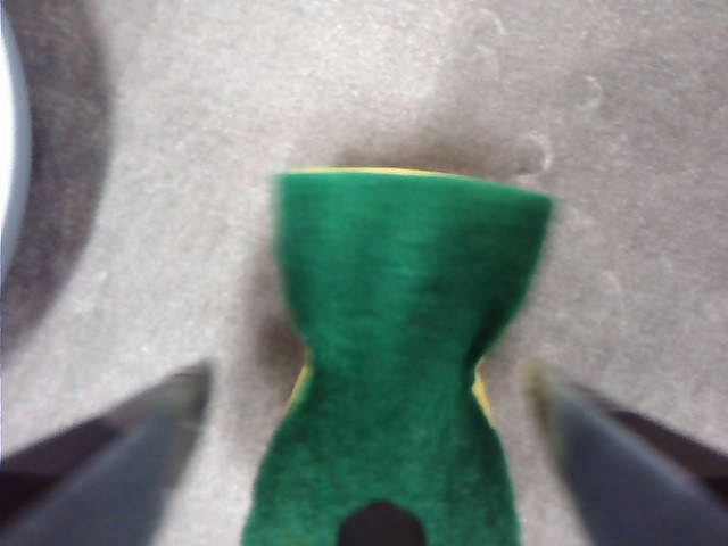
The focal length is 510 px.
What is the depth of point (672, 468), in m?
0.083
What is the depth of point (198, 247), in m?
0.156
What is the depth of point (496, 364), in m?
0.152
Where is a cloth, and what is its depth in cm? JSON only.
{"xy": [404, 296], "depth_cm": 11.6}
